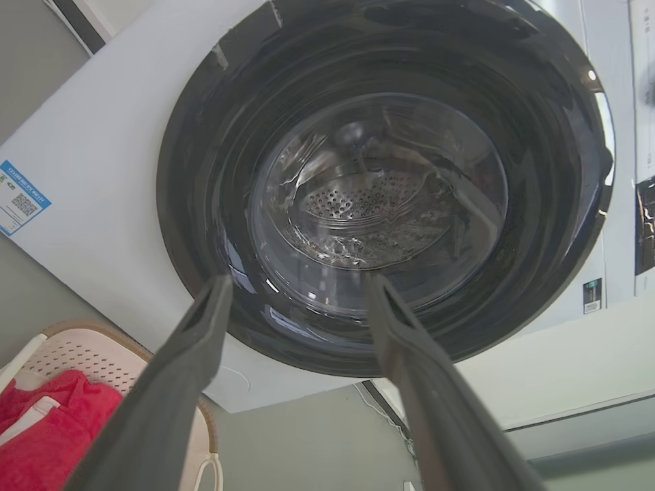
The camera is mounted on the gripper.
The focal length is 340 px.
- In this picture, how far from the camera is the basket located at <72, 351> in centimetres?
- about 36.9 centimeters
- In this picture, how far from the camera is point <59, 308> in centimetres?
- about 43.4 centimeters
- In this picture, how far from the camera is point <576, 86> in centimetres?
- about 28.3 centimeters
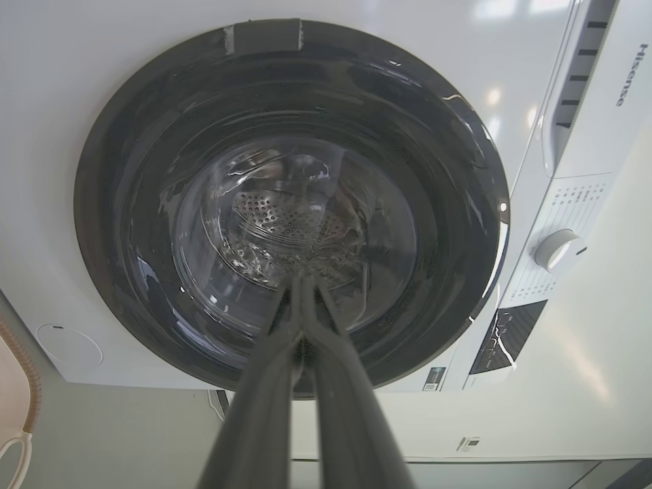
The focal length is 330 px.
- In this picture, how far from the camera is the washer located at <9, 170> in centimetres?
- about 32.0 centimeters
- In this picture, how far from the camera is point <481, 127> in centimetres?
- about 30.0 centimeters
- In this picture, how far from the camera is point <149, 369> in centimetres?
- about 52.7 centimeters
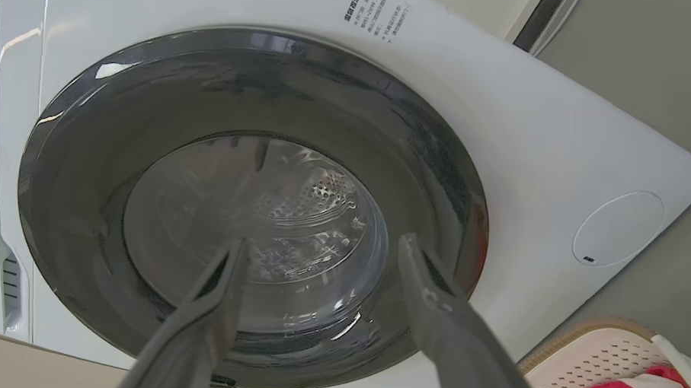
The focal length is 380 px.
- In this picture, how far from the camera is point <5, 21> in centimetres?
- about 25.8 centimeters
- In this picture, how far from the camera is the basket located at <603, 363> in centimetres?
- about 36.7 centimeters
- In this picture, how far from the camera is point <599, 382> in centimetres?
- about 37.6 centimeters
